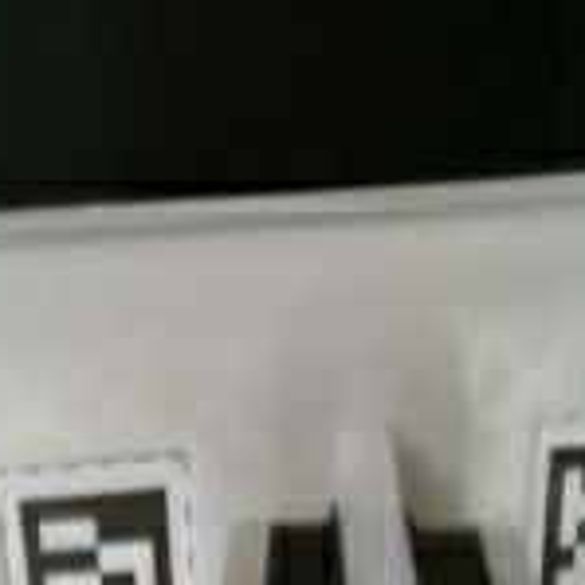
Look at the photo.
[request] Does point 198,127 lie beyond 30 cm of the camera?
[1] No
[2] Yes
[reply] 1
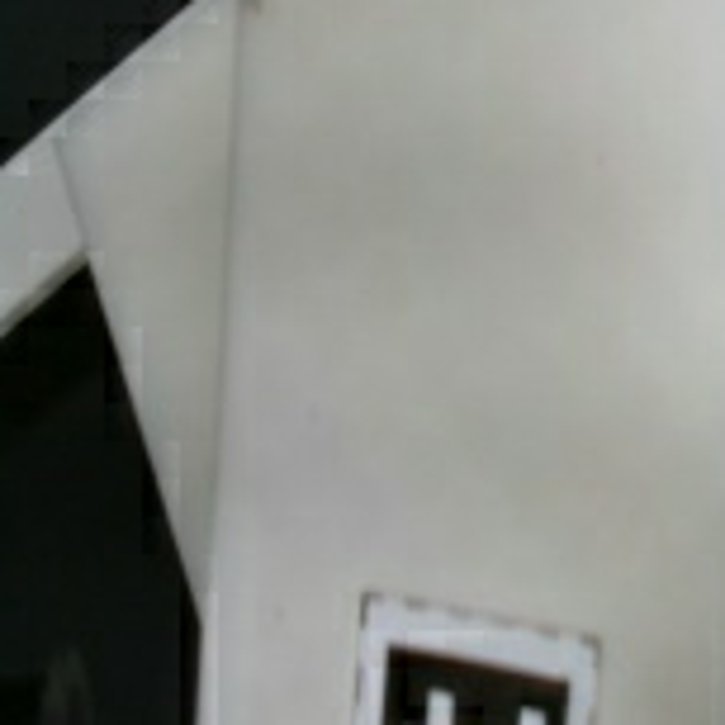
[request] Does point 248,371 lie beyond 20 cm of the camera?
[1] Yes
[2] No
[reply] 2
